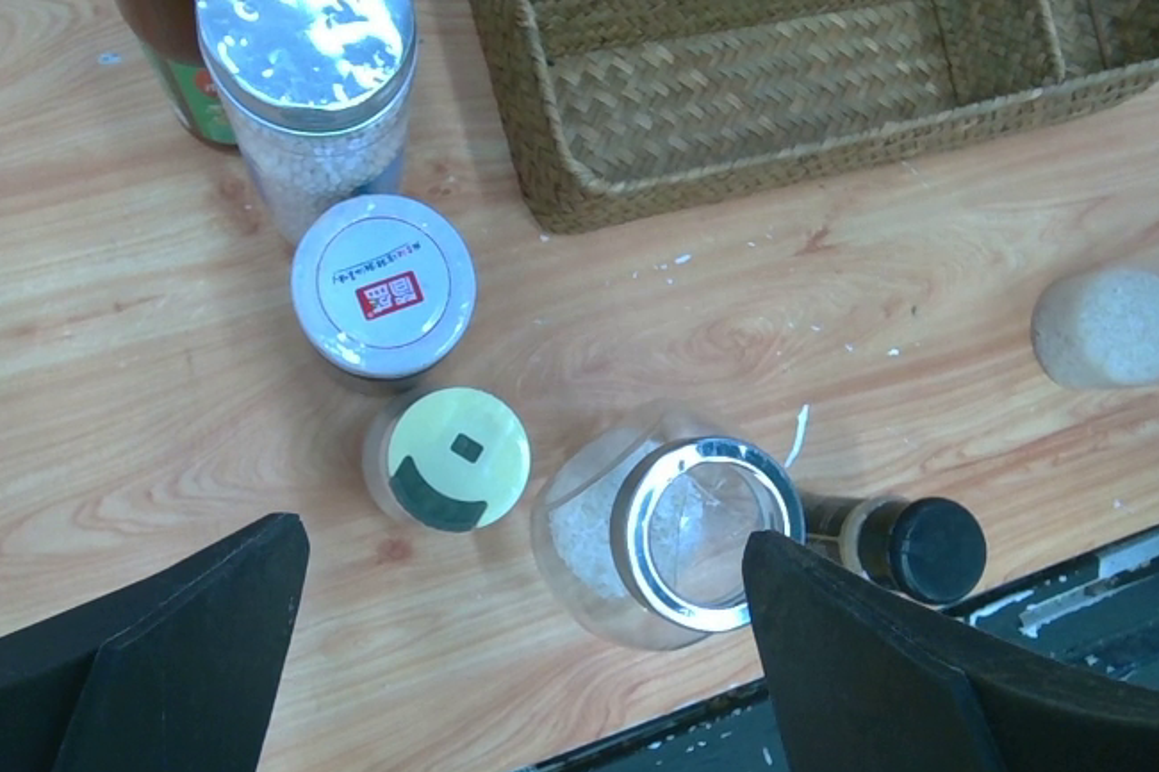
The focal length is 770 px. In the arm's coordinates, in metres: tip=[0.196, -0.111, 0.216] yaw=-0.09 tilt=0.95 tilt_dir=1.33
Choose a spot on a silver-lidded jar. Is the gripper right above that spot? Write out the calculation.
Silver-lidded jar: at (307, 57)
Where the gripper would land: (459, 513)
Offset right in the image ≈ -0.048 m
Offset up in the image ≈ 0.119 m
Image right, in the arm's axes = (cos(yaw), sin(yaw)) = (cos(-0.09), sin(-0.09)) = (0.996, -0.090)
Image up, in the arm's axes = (-sin(yaw), cos(yaw)) = (0.090, 0.996)
Move = offset right * image right + offset up * image up = -0.048 * (0.996, -0.090) + 0.119 * (0.090, 0.996) = (-0.037, 0.123) m
Target = tip + move = (0.196, -0.111) + (-0.037, 0.123) = (0.159, 0.012) m
Length of the move = sqrt((-0.037)^2 + 0.123^2) = 0.128 m
Lined up (within 0.02 m)? 0.128 >= 0.02, so no
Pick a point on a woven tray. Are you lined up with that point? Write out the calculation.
Woven tray: at (685, 102)
Where the gripper would land: (459, 513)
Offset right in the image ≈ 0.119 m
Offset up in the image ≈ 0.201 m
Image right, in the arm's axes = (cos(yaw), sin(yaw)) = (cos(-0.09), sin(-0.09)) = (0.996, -0.090)
Image up, in the arm's axes = (-sin(yaw), cos(yaw)) = (0.090, 0.996)
Move = offset right * image right + offset up * image up = 0.119 * (0.996, -0.090) + 0.201 * (0.090, 0.996) = (0.137, 0.189) m
Target = tip + move = (0.196, -0.111) + (0.137, 0.189) = (0.333, 0.078) m
Length of the move = sqrt(0.137^2 + 0.189^2) = 0.233 m
Lined up (within 0.02 m)? 0.233 >= 0.02, so no
